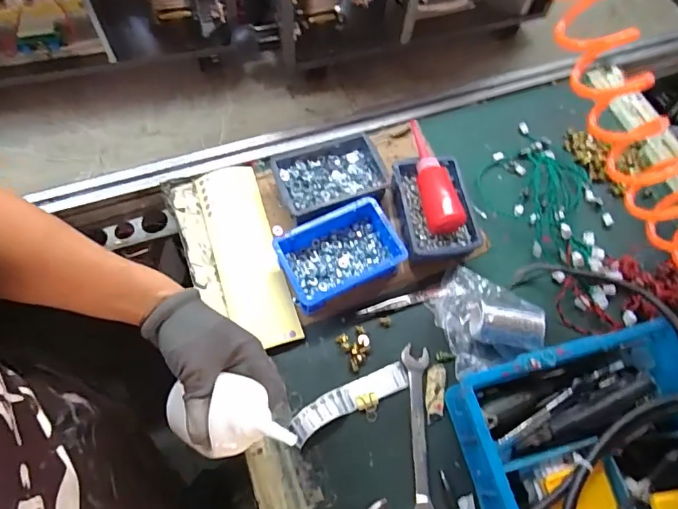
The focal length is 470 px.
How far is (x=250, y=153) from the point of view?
2.348ft

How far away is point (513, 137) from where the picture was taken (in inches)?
28.90

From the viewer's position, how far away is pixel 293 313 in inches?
23.26

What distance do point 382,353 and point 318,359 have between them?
0.262 feet

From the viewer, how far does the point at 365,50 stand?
75.5 cm

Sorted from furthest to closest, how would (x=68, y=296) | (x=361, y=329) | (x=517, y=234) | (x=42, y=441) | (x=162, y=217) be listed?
(x=162, y=217)
(x=517, y=234)
(x=361, y=329)
(x=68, y=296)
(x=42, y=441)

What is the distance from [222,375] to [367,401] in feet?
0.76

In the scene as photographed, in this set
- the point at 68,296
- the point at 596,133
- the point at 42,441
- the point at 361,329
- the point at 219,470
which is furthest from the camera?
the point at 219,470

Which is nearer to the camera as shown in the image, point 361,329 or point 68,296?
point 68,296

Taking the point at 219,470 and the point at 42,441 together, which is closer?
the point at 42,441

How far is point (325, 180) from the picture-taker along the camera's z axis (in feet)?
2.13

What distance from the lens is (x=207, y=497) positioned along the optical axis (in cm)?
114.0

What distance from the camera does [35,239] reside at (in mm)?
348

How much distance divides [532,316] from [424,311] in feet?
0.43

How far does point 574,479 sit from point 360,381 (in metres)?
0.24

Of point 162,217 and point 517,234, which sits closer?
point 517,234

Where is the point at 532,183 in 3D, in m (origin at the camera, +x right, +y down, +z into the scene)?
(0.286, -0.105, 0.698)

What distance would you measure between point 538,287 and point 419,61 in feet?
1.36

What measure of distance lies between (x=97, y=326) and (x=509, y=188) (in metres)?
0.65

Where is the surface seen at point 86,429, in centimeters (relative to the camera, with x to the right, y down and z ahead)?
(-20.8, 14.4, 38.9)

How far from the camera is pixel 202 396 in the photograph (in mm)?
364

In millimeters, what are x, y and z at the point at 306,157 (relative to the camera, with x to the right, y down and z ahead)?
(-44, -134, 650)

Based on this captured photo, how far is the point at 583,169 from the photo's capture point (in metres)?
0.72
